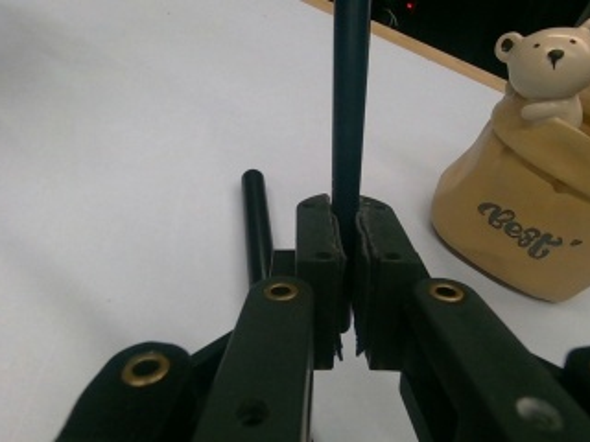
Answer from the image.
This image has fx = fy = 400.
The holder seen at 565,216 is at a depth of 6 in.
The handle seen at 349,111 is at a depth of 3 in.
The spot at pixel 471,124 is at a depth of 12 in.
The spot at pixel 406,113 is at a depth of 11 in.
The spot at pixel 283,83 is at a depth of 12 in.
